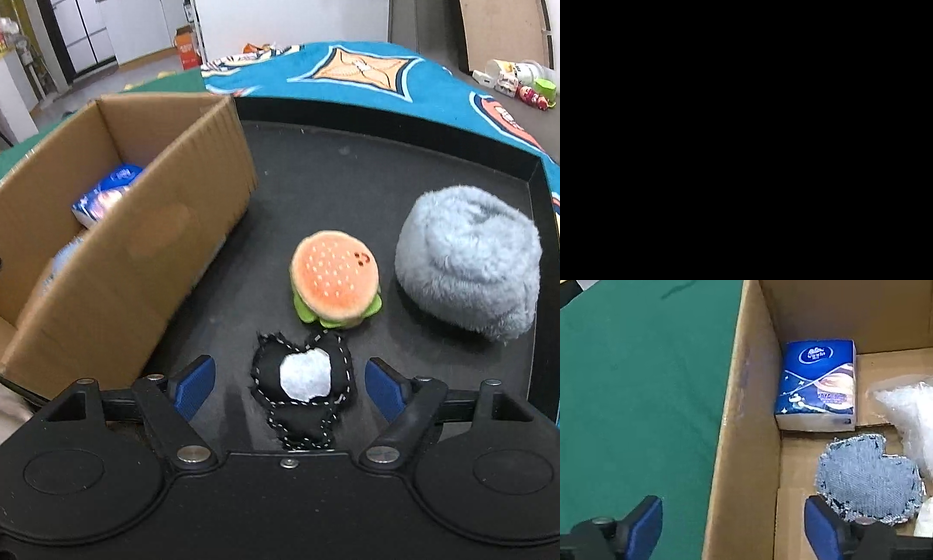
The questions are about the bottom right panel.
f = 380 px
Width across the blue tissue pack at pixel 819,384, please. (Unit: metres)
=> 0.052
Report the depth value at the green cloth at pixel 560,404. (Unit: metres)
=> 0.408
distance camera the blue tissue pack at pixel 819,384
(Unit: metres)
=> 0.246
